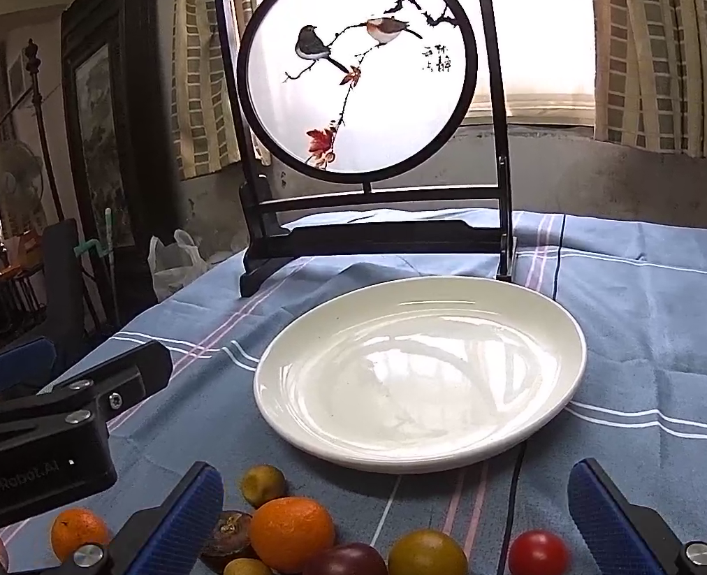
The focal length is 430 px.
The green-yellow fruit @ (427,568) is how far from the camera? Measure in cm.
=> 15.7 centimeters
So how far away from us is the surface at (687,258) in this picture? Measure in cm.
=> 45.0 centimeters
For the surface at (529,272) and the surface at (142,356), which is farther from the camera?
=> The surface at (529,272)
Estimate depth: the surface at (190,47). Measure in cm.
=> 112.0 centimeters
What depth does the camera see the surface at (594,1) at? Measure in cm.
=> 71.1 centimeters
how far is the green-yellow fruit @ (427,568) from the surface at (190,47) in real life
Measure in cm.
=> 141.1 centimeters
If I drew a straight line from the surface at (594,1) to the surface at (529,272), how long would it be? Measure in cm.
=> 76.1 centimeters
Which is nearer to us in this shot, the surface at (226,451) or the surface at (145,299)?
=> The surface at (226,451)
